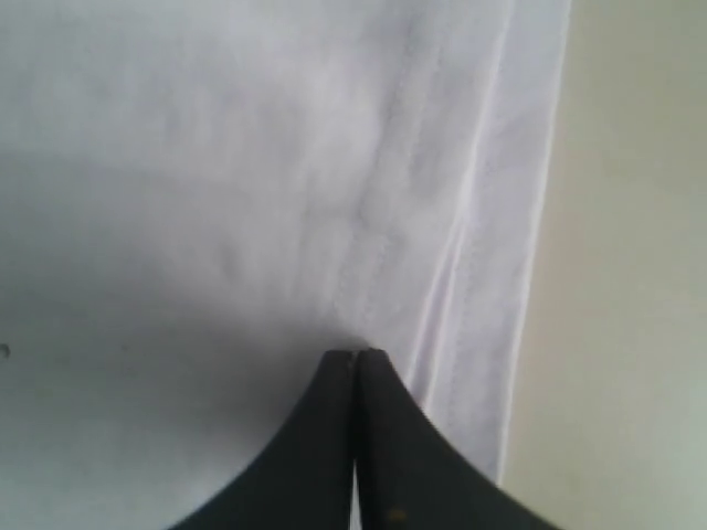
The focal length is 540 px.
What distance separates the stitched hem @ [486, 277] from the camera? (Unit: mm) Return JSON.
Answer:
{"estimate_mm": 115}
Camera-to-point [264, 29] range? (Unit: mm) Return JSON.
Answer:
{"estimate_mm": 108}
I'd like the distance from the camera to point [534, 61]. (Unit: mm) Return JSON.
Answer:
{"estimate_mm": 111}
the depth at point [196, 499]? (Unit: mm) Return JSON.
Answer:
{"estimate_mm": 115}
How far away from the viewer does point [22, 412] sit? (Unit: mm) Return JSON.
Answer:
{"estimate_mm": 111}
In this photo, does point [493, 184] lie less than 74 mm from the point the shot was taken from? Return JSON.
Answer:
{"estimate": false}
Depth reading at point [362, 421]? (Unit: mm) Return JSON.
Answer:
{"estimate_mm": 97}
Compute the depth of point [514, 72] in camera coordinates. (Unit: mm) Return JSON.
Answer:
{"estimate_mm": 112}
